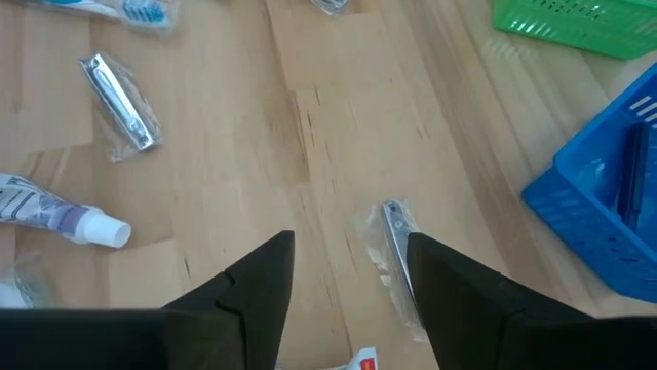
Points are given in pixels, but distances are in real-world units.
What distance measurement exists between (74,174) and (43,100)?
0.06 m

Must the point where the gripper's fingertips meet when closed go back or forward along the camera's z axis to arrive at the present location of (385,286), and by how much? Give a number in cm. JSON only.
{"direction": "forward", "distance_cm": 9.8}

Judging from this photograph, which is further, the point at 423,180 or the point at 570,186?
the point at 423,180

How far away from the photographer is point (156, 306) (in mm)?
193

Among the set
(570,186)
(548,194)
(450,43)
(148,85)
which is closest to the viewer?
(570,186)

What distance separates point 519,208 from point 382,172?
0.10 meters

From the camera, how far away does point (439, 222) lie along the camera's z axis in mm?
224

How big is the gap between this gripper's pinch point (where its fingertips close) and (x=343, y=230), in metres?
0.11

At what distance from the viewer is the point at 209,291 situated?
0.07 meters

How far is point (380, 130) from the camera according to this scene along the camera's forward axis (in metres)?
0.24

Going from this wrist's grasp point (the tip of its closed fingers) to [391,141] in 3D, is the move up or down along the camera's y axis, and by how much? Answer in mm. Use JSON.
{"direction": "up", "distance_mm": 51}

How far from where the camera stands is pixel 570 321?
55 mm

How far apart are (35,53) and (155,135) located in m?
0.12

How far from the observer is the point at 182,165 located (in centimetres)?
22.3

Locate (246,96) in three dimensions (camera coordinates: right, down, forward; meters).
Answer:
(-0.059, -0.066, 0.245)

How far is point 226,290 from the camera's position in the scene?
0.07 m

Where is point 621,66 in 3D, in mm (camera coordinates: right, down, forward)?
(252, -103, 283)

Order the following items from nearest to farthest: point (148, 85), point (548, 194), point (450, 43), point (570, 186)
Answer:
point (570, 186)
point (548, 194)
point (148, 85)
point (450, 43)

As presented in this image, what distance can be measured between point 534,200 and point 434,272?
0.18 meters

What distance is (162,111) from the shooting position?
23.5 centimetres

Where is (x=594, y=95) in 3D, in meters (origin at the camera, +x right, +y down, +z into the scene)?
(0.219, -0.075, 0.271)

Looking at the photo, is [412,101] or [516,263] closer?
[516,263]

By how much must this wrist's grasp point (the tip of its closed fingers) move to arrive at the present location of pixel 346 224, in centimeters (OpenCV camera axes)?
(0.2, 0.6, 11.0)

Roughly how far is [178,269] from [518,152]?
24.9cm

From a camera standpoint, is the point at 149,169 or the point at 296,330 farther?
the point at 149,169

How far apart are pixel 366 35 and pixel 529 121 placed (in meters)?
0.14

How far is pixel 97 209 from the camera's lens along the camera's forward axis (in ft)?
0.63
